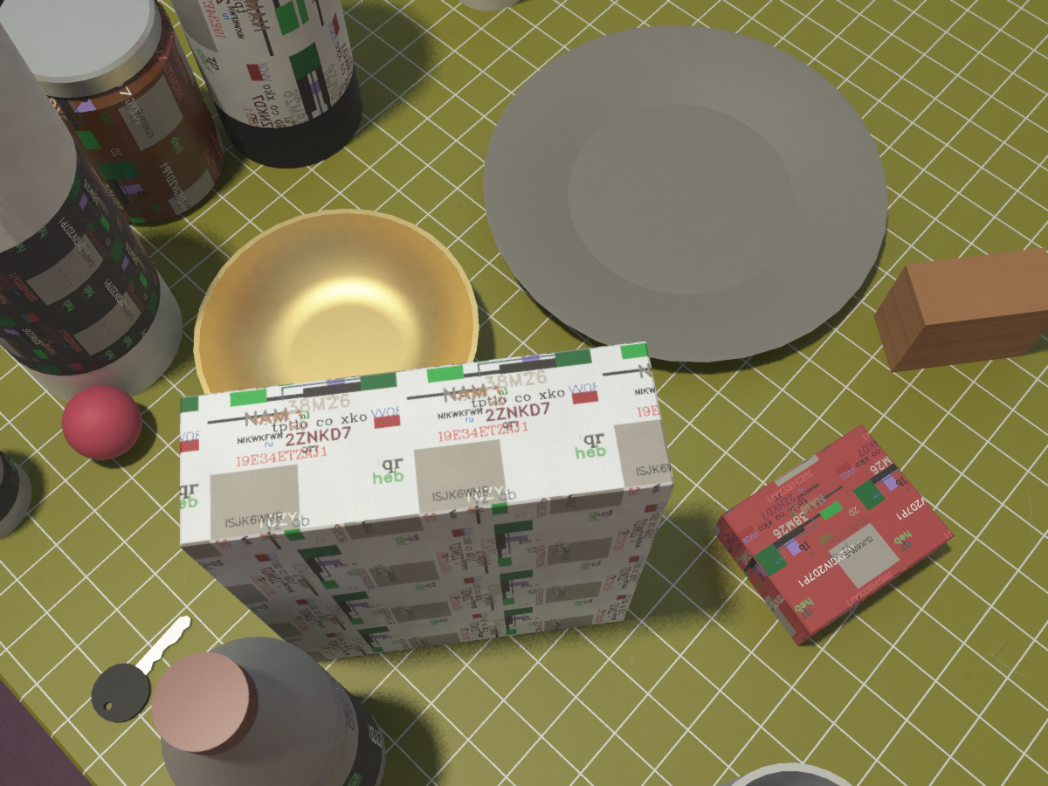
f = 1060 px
Input: Could you tell me how far apart the surface at (332, 389) and the jar @ (123, 98) really are? Tell me briefly.
Output: The actual distance between the surface at (332, 389) and the jar @ (123, 98) is close to 27.5 centimetres.
Input: Could you tell me how far apart the plate @ (686, 193) and the box @ (430, 499) really are? Tell me briefly.
Output: The actual distance between the plate @ (686, 193) and the box @ (430, 499) is close to 35.9 centimetres.
Input: Could you tell me how far apart the surface at (543, 560) and the ball @ (101, 422) really are? Tell me briefly.
Output: The actual distance between the surface at (543, 560) and the ball @ (101, 422) is close to 26.8 centimetres.
